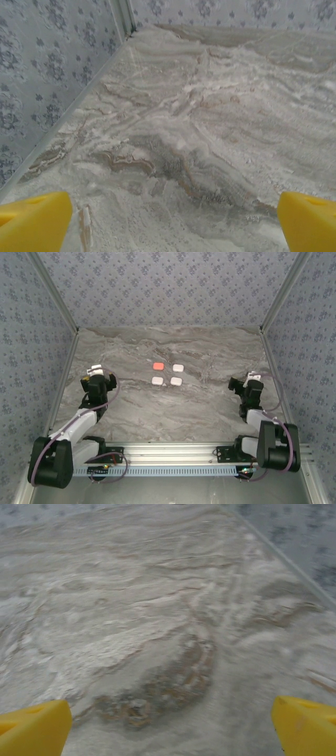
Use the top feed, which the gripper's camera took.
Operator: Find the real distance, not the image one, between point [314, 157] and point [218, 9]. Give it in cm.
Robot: 37.2
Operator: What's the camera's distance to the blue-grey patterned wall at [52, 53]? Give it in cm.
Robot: 36.6
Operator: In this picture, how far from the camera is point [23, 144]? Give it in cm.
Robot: 33.0
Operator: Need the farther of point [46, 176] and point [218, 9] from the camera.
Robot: point [218, 9]
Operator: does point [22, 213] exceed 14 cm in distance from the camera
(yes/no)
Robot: No
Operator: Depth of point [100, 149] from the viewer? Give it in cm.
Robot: 26.6
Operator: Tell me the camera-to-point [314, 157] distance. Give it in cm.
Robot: 22.9
